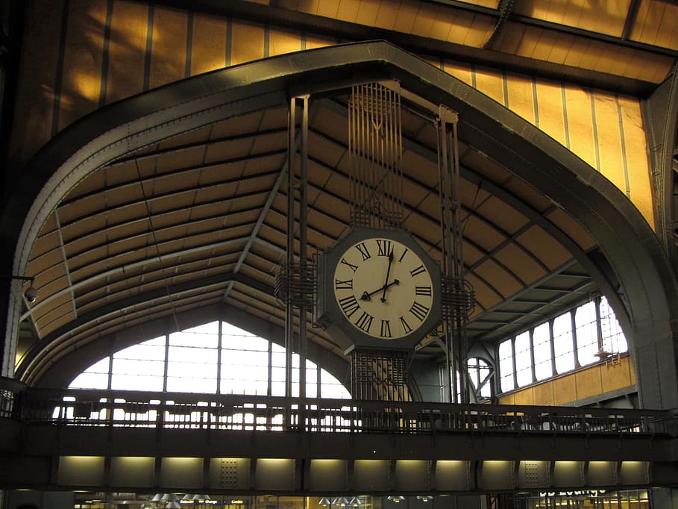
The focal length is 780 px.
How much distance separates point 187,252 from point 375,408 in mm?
22484

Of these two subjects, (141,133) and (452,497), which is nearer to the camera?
(141,133)

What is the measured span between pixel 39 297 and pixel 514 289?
2100cm

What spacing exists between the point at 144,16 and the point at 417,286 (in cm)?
988

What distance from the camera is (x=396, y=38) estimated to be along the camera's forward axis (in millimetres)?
22015

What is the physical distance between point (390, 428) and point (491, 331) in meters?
27.8

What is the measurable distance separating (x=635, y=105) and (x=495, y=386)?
76.3 feet

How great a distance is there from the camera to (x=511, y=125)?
22310 millimetres

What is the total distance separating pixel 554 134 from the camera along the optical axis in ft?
75.0

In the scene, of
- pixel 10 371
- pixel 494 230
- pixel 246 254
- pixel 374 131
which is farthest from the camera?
pixel 246 254

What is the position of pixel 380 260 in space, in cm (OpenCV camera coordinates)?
(100, 15, 1855)

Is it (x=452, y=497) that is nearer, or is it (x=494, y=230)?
(x=494, y=230)

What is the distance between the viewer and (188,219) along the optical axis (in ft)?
113

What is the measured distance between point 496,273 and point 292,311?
741 inches

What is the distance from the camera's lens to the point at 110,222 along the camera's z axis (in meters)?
31.5

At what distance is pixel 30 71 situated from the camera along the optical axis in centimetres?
1839

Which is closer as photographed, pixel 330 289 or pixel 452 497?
pixel 330 289

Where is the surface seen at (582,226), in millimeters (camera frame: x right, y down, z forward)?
(7488, -859, 23809)

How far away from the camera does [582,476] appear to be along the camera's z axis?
62.8ft

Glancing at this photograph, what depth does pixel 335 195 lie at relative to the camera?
108 feet

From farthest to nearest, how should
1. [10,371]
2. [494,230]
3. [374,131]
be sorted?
[494,230]
[374,131]
[10,371]

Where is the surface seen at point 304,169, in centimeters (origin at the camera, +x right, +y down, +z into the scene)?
(-87, -214, 1956)

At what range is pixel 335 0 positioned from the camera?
20953 mm
